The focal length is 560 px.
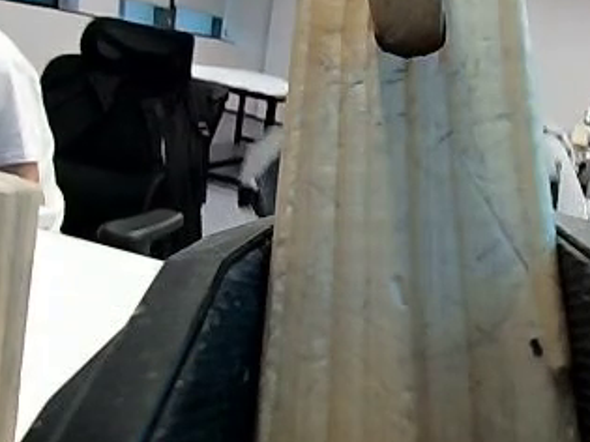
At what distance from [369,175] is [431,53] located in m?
0.023

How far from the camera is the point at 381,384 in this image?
2.82 inches

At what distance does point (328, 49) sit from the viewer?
9.4 cm

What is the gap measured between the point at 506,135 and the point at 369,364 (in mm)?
38

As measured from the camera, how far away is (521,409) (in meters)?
0.067

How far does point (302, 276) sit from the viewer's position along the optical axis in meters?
0.079

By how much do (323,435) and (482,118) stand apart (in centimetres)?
4.9

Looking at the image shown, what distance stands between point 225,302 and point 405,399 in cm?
2.5

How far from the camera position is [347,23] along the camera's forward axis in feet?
0.311

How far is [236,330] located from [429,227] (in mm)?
29

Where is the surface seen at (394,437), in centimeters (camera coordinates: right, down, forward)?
(1.2, 2.6, 7.0)

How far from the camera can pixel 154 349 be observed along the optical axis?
6.4cm

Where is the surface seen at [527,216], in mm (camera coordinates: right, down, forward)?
(32, -1, 75)

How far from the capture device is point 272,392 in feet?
0.244

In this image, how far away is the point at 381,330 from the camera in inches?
2.90

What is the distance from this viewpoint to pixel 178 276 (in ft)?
0.252

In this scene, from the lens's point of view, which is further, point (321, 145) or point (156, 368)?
point (321, 145)

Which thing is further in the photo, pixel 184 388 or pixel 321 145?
pixel 321 145

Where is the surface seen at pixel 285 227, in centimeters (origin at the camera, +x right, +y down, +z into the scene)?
(-0.1, 0.1, 8.3)
